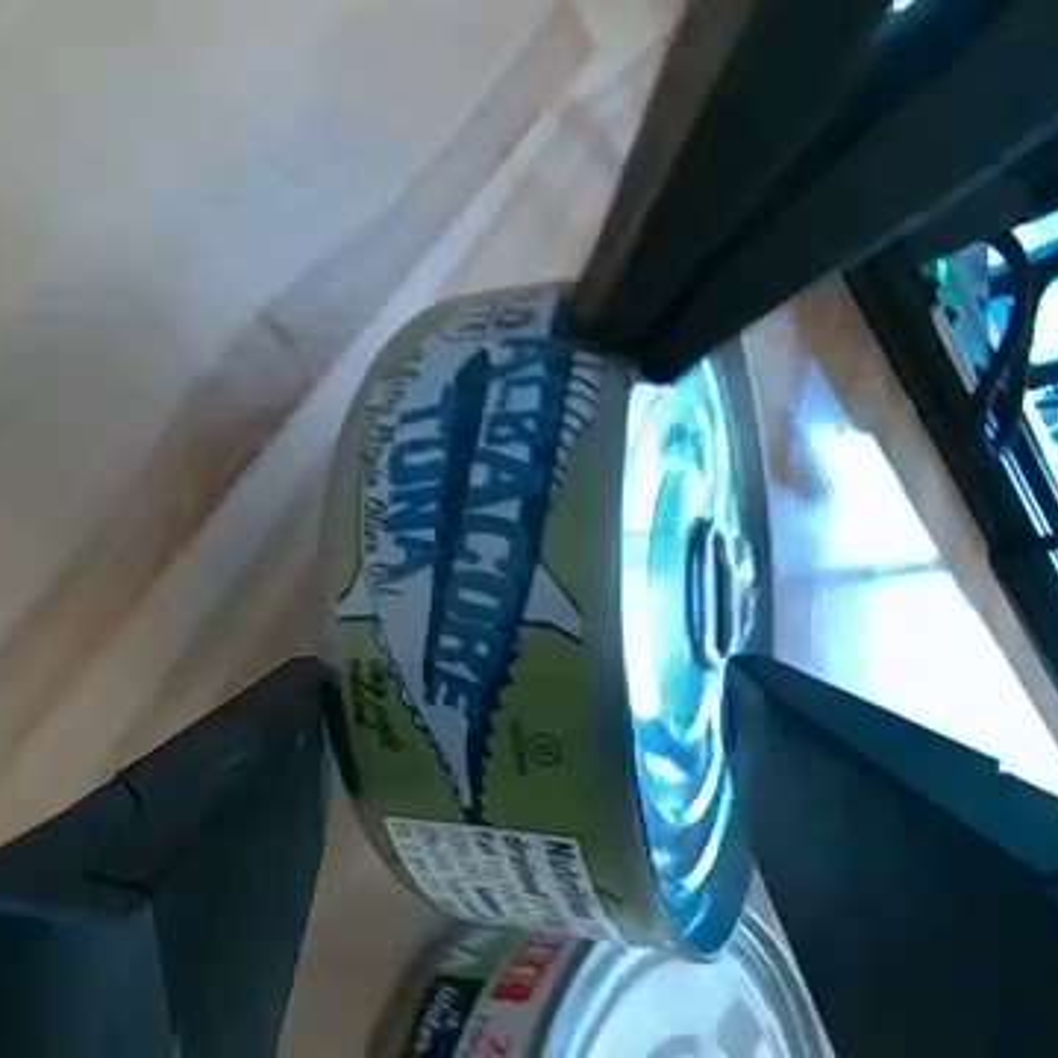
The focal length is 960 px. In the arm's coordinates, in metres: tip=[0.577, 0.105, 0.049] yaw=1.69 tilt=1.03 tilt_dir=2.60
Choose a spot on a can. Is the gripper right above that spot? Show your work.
Can: at (542, 512)
Where the gripper would land: (547, 691)
Error right in the image ≈ -0.021 m
Error up in the image ≈ 0.011 m
Image right, in the arm's axes = (cos(yaw), sin(yaw)) = (cos(1.69), sin(1.69)) = (-0.119, 0.993)
Image up, in the arm's axes = (-sin(yaw), cos(yaw)) = (-0.993, -0.119)
Move = error right · image right + error up · image up = -0.021 · (-0.119, 0.993) + 0.011 · (-0.993, -0.119) = (-0.008, -0.022) m
New position = tip + move = (0.577, 0.105) + (-0.008, -0.022) = (0.569, 0.083) m
Distance to move = √((-0.008)² + (-0.022)²) = 0.023 m
Lined up (within 0.02 m)? 0.023 ≥ 0.02, so no
